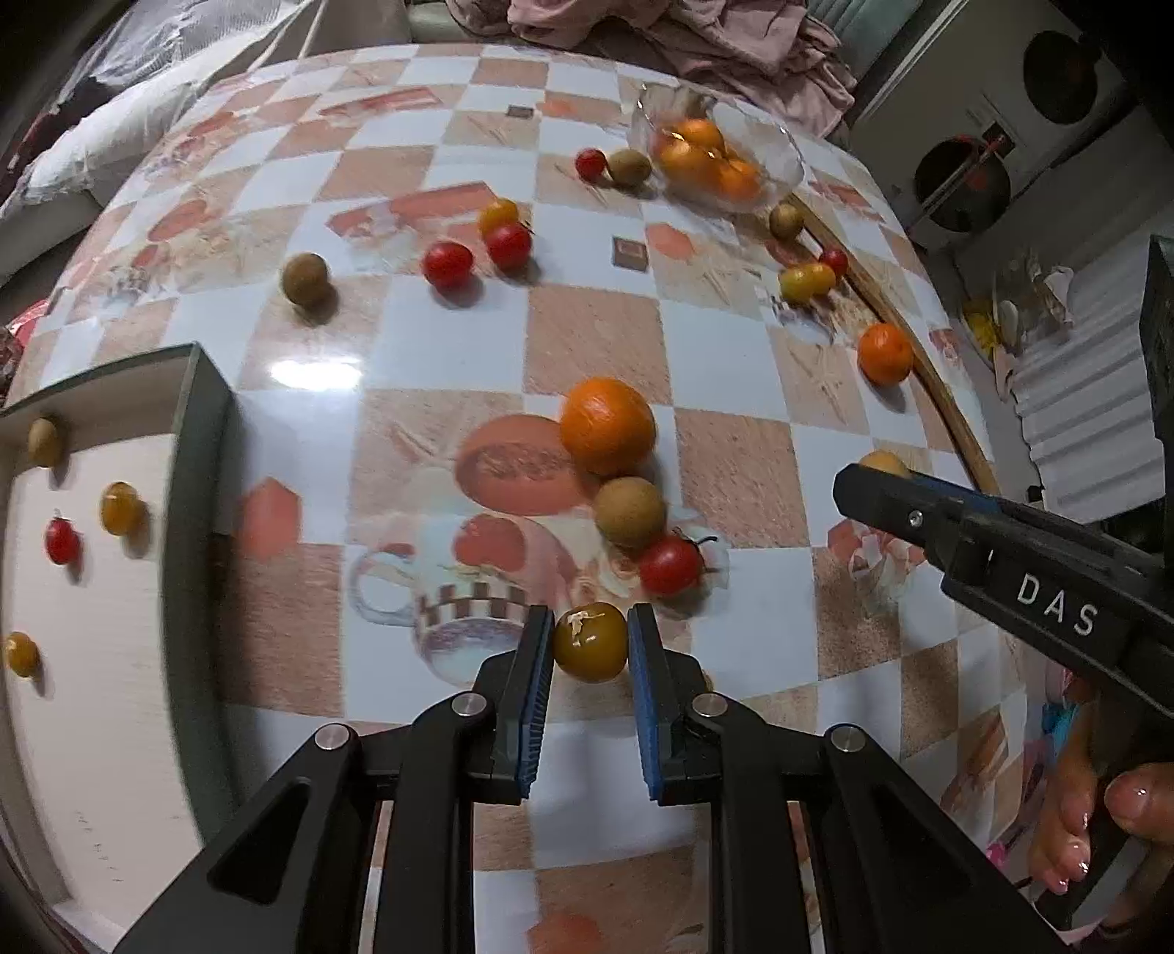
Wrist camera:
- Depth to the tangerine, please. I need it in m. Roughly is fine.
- 0.15 m
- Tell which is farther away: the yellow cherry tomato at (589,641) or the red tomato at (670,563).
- The red tomato
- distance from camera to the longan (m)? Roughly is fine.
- 0.15 m
